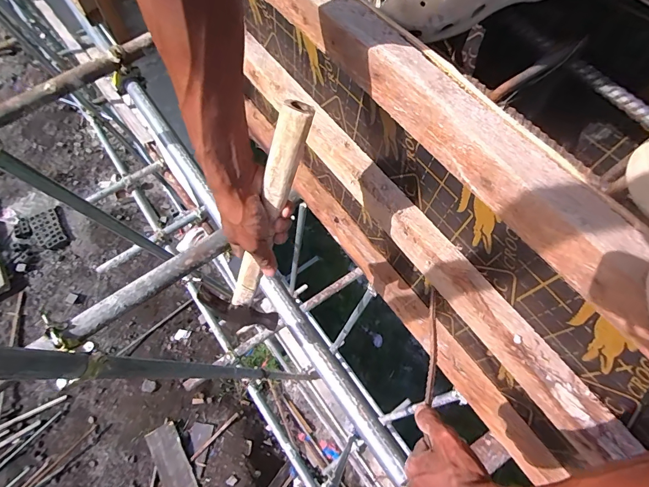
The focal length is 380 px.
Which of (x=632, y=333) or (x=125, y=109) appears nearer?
(x=632, y=333)

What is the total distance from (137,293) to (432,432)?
593mm

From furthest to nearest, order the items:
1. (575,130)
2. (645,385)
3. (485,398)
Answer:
1. (485,398)
2. (575,130)
3. (645,385)

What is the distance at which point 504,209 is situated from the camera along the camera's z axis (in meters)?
0.35

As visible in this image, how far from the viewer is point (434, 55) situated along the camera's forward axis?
1.267ft

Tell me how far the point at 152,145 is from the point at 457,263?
2.46 meters

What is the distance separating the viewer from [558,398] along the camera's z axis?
0.45 metres

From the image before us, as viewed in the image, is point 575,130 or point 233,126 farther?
point 575,130

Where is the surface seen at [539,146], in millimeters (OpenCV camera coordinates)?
(191, -86, 340)

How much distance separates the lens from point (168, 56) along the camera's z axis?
0.30m

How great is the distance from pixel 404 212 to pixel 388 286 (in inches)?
7.95

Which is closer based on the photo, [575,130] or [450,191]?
[450,191]

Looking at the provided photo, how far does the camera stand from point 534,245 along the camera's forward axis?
0.35 meters

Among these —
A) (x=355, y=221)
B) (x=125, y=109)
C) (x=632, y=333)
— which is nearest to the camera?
(x=632, y=333)

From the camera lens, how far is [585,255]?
31.0 cm

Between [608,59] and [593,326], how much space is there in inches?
12.80

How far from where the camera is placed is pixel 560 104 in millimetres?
560

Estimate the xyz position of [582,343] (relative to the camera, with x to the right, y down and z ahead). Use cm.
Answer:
(28.2, 10.9, 42.0)

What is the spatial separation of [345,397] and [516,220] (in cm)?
50.9

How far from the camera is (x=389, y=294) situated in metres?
0.70

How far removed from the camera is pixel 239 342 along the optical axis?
1.84 meters

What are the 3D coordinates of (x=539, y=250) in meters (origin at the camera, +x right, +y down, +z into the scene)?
(0.194, 0.007, 0.346)

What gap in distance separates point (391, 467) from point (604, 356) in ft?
1.42
